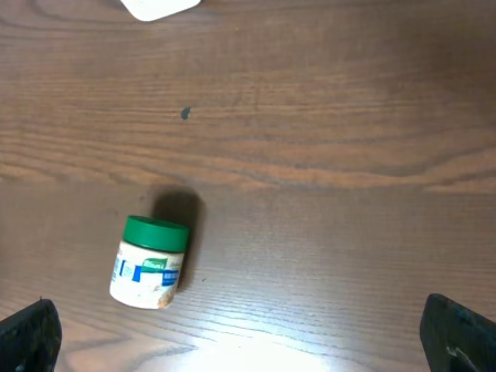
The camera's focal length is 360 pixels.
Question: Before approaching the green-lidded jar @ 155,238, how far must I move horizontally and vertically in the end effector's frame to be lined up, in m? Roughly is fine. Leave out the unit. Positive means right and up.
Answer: -0.08, -0.11

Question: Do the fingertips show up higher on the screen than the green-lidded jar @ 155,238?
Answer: no

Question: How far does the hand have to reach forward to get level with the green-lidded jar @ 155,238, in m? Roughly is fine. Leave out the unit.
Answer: 0.23

